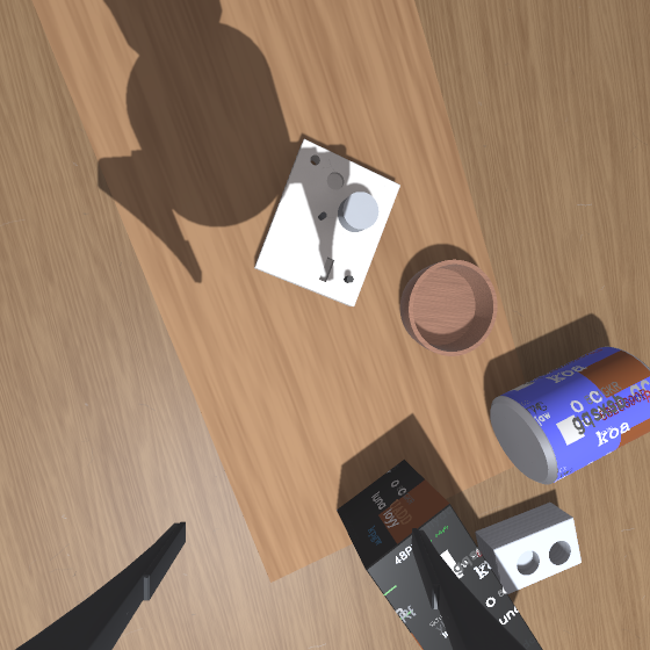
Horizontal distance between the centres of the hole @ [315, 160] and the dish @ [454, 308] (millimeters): 152
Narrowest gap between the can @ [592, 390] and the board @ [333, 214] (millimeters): 139
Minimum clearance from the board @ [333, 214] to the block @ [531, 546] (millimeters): 231
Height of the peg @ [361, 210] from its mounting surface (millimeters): 16
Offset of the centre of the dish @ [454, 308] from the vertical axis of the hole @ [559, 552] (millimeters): 233
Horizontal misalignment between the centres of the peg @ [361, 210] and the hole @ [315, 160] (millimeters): 48
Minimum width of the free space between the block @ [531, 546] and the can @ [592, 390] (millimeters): 52
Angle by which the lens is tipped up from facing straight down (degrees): 13
